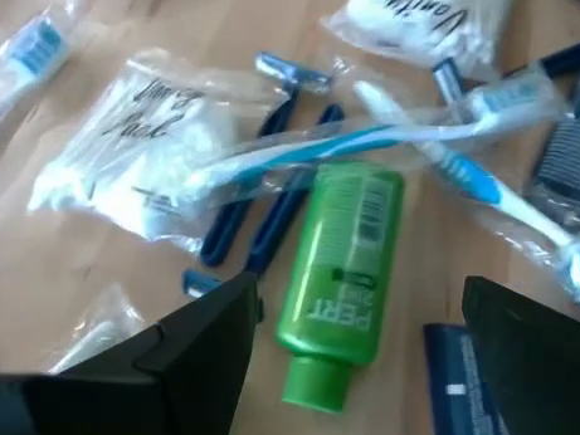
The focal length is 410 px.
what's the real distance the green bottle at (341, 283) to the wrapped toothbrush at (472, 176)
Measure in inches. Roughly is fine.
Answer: Straight line: 3 inches.
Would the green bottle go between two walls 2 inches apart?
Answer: Yes.
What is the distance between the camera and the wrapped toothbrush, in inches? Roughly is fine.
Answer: Estimated at 7 inches.
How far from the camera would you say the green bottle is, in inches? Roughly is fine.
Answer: The green bottle sits about 6 inches away.
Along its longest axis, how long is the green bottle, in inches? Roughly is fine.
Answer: Roughly 4 inches at its longest.
